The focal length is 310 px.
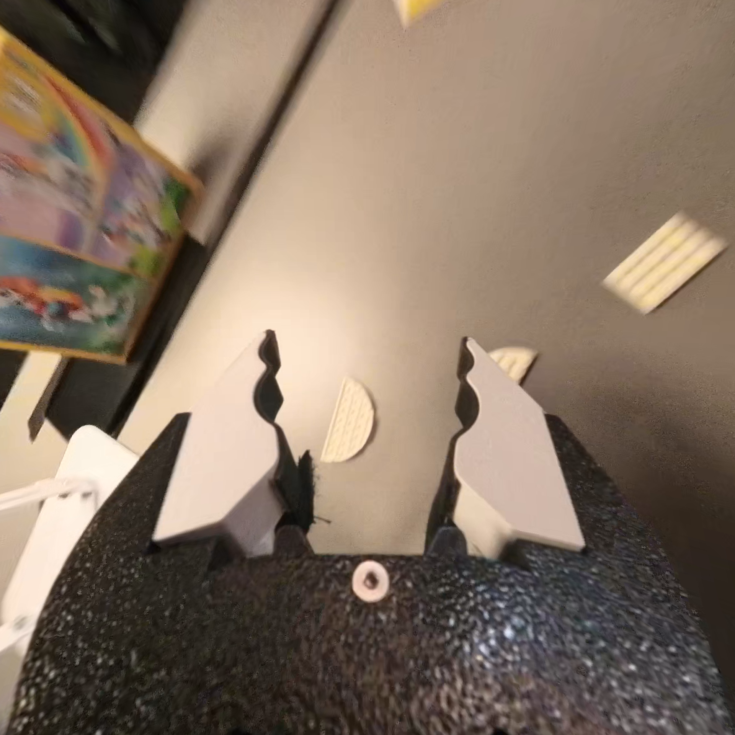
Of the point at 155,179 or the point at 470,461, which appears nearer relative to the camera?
the point at 470,461

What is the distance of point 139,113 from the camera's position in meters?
1.453

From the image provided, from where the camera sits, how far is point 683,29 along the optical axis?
197 millimetres

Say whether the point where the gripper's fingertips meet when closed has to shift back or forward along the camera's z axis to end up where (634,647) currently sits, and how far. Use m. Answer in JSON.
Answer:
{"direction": "back", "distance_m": 0.106}

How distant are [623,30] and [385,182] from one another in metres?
0.179

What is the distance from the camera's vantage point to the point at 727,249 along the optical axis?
182 millimetres

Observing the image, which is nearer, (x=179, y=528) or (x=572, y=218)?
(x=179, y=528)

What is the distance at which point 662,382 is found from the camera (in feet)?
0.611

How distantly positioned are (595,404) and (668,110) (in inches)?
7.57

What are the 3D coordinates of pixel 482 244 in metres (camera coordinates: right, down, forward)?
(0.084, -0.089, 0.224)

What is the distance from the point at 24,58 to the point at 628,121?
37.3 centimetres

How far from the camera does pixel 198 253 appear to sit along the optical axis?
301mm

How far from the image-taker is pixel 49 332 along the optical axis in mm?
251

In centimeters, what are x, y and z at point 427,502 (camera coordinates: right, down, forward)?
(4.3, 9.6, 21.9)

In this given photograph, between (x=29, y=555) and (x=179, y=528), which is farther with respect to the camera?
(x=29, y=555)

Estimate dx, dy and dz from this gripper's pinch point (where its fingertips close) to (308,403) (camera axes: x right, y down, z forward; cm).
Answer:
(-4.8, 4.5, 10.1)

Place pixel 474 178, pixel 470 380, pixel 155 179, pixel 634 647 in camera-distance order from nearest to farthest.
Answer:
pixel 634 647 < pixel 470 380 < pixel 474 178 < pixel 155 179

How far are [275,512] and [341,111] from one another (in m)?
0.320

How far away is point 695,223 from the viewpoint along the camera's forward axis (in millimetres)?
188

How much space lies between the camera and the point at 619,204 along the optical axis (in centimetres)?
20.0

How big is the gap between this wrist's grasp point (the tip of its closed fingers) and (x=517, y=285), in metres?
0.129

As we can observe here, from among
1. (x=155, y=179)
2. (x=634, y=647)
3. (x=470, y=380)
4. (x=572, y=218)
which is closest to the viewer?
(x=634, y=647)

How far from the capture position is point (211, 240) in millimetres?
297

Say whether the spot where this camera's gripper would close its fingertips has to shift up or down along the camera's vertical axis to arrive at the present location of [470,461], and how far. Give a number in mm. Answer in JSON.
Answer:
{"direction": "down", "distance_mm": 38}

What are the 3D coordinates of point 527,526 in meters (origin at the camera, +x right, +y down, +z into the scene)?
(0.032, 0.032, 0.062)

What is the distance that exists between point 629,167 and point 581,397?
0.153 m

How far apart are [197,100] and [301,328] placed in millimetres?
273
